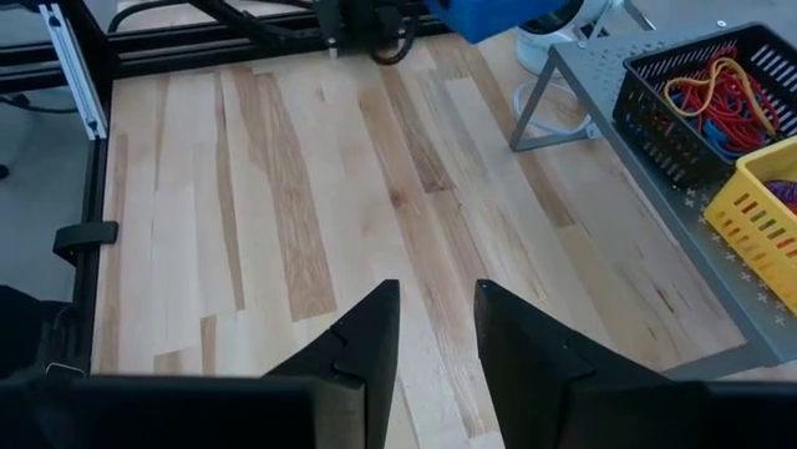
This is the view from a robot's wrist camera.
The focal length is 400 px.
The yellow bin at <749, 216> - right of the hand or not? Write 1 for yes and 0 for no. 1
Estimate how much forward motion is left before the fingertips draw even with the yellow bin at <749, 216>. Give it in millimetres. About 159 millimetres
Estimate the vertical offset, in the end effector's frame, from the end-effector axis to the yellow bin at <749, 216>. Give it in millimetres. 32 millimetres down
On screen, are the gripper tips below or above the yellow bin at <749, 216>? Below
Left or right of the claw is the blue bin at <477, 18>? Right
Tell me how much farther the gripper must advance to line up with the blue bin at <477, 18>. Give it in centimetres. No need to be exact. About 35 centimetres
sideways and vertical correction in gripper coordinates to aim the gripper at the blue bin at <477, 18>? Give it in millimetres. 65 millimetres right and 110 millimetres up
